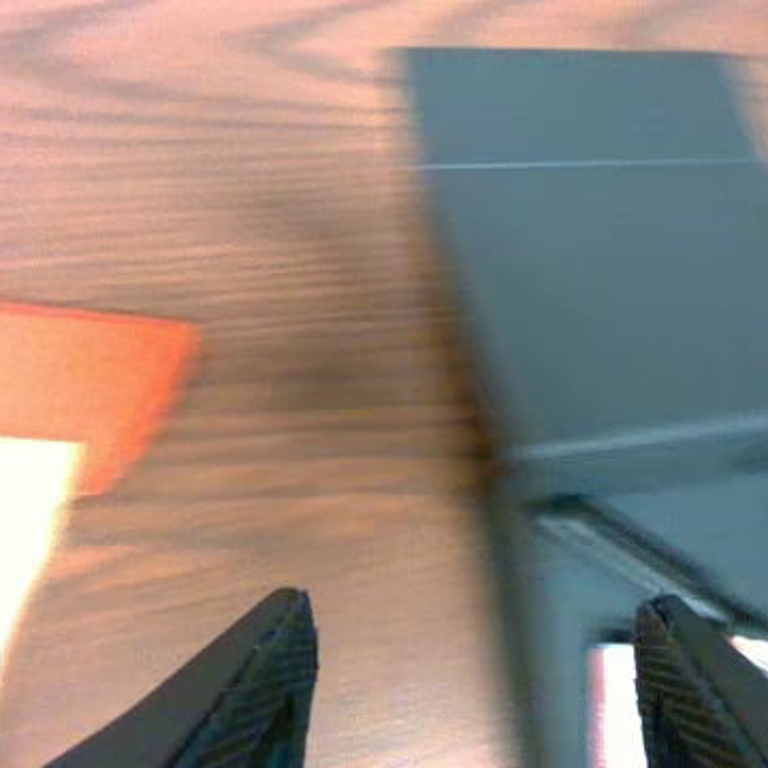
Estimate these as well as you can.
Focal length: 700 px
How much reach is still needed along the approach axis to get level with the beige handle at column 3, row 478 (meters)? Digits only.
0.141
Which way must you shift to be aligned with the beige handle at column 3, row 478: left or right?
left
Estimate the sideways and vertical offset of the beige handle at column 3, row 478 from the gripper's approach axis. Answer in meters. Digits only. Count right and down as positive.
(-0.176, 0.070)
